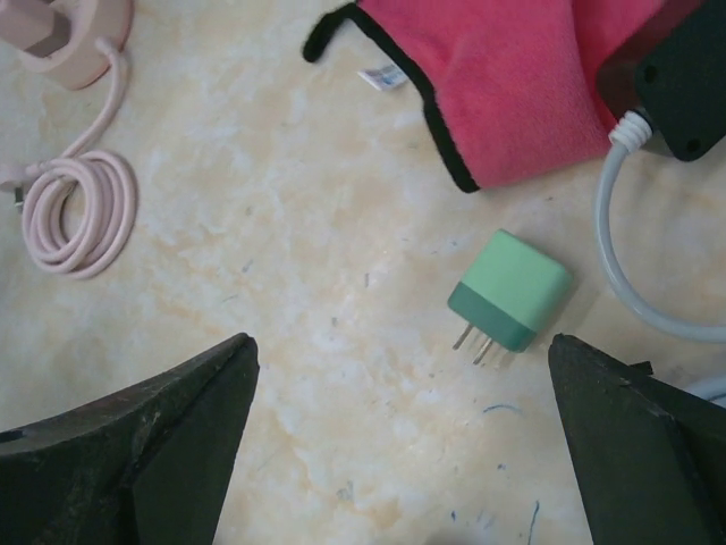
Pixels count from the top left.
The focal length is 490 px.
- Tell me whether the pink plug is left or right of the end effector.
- Left.
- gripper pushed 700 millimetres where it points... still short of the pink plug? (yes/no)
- No.
